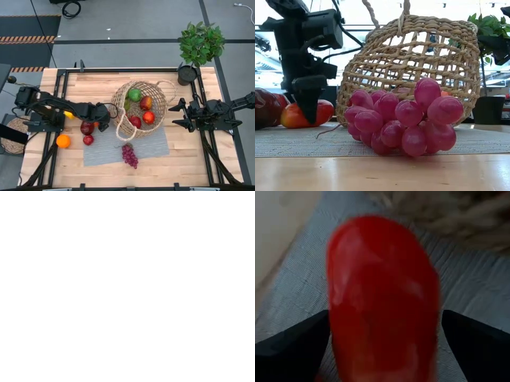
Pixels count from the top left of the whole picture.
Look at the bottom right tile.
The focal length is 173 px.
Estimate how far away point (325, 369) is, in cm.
13.9
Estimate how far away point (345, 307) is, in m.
0.096
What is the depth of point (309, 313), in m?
0.141
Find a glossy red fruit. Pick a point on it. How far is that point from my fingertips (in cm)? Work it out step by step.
Where the fingertips would meet: at (389, 318), depth ≈ 11.0 cm
Glossy red fruit: at (383, 270), depth ≈ 9.3 cm
Ahead = object depth - fingertip depth = 9.3 - 11.0 = -1.7 cm
Right of the fingertips ≈ -0.5 cm
Down from the fingertips ≈ -2.8 cm
Straight-line distance = sqrt(ahead^2 + right^2 + down^2) = sqrt((-1.7)^2 + (-0.5)^2 + (-2.8)^2) = 3.3 cm
